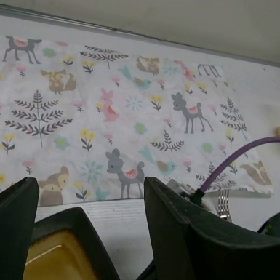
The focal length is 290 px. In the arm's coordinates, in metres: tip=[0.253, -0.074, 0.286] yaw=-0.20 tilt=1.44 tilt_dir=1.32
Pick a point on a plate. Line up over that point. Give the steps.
Plate: at (62, 278)
Where the gripper would land: (34, 266)
Error right in the image ≈ 0.040 m
Error up in the image ≈ -0.014 m
Image right, in the arm's axes = (cos(yaw), sin(yaw)) = (cos(-0.20), sin(-0.20)) = (0.980, -0.199)
Image up, in the arm's axes = (-sin(yaw), cos(yaw)) = (0.199, 0.980)
Move = error right * image right + error up * image up = 0.040 * (0.980, -0.199) + (-0.014) * (0.199, 0.980) = (0.036, -0.022) m
Target = tip + move = (0.253, -0.074) + (0.036, -0.022) = (0.289, -0.096) m
Distance to move = sqrt(0.036^2 + (-0.022)^2) = 0.042 m
Lined up to begin with (within 0.02 m)? 0.042 >= 0.02, so no
